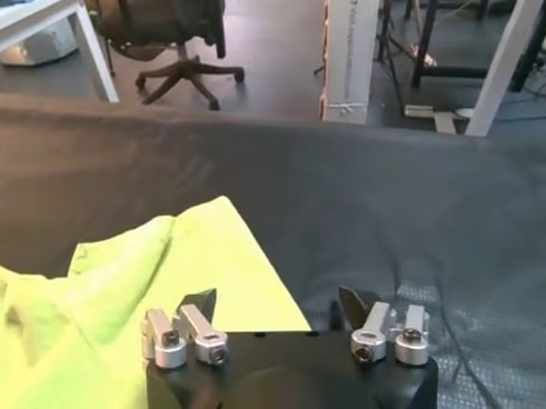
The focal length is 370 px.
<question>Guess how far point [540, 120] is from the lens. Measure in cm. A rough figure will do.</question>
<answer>Roughly 170 cm from the viewpoint.</answer>
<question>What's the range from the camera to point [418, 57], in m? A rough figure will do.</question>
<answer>The depth is 1.86 m.</answer>
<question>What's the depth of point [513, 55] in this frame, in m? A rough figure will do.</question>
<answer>Estimated at 1.07 m.</answer>
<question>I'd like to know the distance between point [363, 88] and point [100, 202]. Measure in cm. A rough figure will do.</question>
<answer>About 84 cm apart.</answer>
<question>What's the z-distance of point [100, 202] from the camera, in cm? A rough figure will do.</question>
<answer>About 31 cm from the camera.</answer>
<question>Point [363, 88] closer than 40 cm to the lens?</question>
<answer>no</answer>
